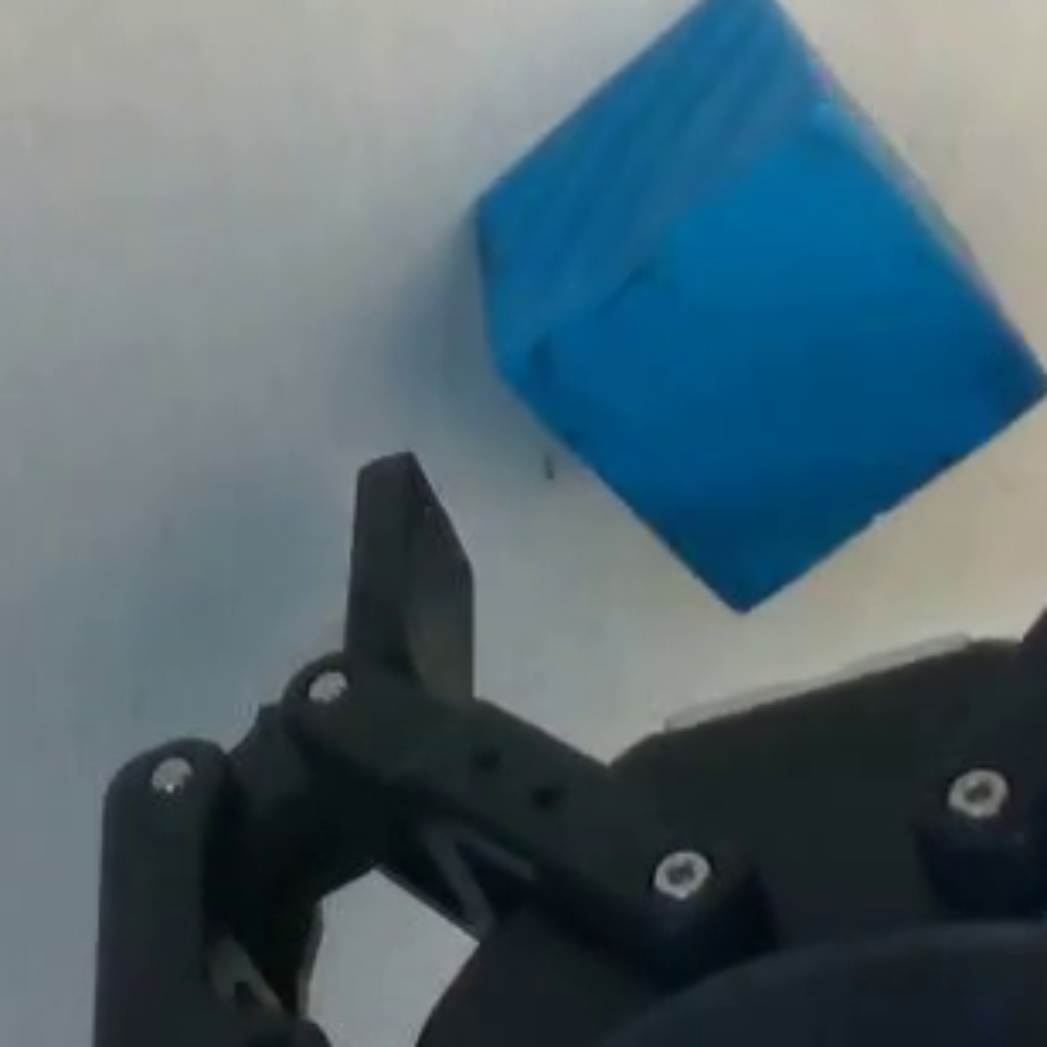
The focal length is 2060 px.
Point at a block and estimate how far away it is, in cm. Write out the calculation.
Location: (739, 311)
Endpoints: (563, 441), (905, 172)
Size in the image = sqrt((905 - 563)^2 + (441 - 172)^2) = 435 px
Actual size ≈ 4.8 cm
Depth = focal length * actual size / size in the image = 2060 * 4.8 / 435 = 22.7 cm
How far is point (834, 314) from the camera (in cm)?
22.9
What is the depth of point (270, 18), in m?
0.269
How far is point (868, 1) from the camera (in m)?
0.273
